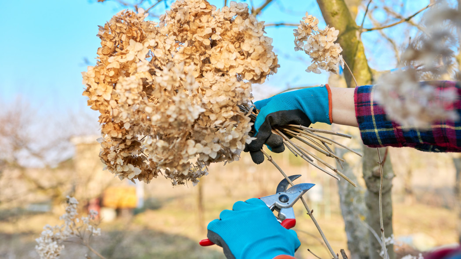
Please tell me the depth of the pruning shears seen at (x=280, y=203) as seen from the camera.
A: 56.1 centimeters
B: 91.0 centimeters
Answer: A
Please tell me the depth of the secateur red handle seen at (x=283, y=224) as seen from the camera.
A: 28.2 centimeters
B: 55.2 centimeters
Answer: B
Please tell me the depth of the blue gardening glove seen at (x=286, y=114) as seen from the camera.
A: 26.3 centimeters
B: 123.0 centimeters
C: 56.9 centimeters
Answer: C
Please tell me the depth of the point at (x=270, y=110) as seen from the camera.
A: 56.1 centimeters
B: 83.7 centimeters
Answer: A
